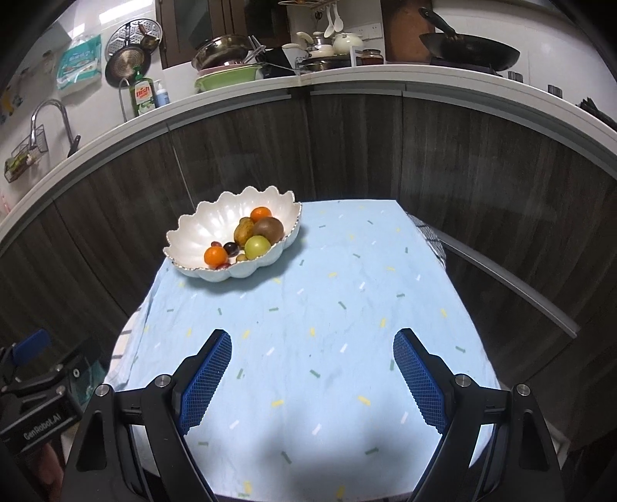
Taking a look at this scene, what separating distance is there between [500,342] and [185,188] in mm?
986

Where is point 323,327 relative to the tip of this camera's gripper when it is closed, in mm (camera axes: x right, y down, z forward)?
(16, 47, 190)

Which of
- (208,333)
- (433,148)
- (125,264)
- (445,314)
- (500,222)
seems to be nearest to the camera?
(445,314)

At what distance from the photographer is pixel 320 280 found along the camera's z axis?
1.272ft

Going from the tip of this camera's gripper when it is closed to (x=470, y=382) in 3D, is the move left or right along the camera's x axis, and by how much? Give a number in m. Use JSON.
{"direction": "right", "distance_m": 0.057}

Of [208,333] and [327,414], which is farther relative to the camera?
[208,333]

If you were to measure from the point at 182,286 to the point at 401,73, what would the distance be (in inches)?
24.35

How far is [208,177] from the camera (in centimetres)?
62.0

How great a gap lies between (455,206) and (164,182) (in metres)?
0.744

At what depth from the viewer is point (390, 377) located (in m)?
0.249

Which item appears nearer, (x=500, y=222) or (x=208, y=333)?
(x=208, y=333)

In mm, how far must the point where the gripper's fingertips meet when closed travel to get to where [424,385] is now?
69

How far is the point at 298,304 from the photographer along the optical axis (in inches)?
13.93

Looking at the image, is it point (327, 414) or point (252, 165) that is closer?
point (327, 414)

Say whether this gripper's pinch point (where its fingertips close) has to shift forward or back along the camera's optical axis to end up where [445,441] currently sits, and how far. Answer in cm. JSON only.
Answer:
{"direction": "back", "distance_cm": 8.5}

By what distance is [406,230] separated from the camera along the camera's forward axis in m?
0.450

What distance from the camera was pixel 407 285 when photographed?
35.2 centimetres

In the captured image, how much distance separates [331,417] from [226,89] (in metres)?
0.745

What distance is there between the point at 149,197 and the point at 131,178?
0.272 ft

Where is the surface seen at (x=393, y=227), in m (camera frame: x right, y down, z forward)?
(0.170, -0.080, 0.466)

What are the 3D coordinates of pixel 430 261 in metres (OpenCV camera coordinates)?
(0.208, -0.009, 0.378)

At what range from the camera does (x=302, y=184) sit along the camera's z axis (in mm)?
843

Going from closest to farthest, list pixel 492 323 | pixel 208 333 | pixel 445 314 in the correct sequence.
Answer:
pixel 445 314
pixel 208 333
pixel 492 323

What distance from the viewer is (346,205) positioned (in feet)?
1.827

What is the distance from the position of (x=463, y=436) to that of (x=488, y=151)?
479 millimetres

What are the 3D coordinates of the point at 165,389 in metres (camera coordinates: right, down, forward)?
(-0.051, 0.043, 0.064)

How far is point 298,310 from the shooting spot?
34.7 centimetres
